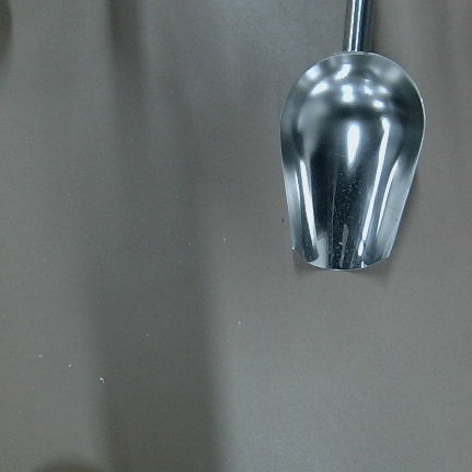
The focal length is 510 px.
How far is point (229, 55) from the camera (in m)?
0.38
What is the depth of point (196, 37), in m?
0.38
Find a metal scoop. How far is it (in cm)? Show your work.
Position in the image: (353, 117)
Edges: (280, 134), (423, 134)
Apparent size = 423 - 280 = 143 px
True size ≈ 9.4 cm
Distance = focal length · true size / apparent size = 510 · 9.4 / 143 = 33.5 cm
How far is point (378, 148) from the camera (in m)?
0.34
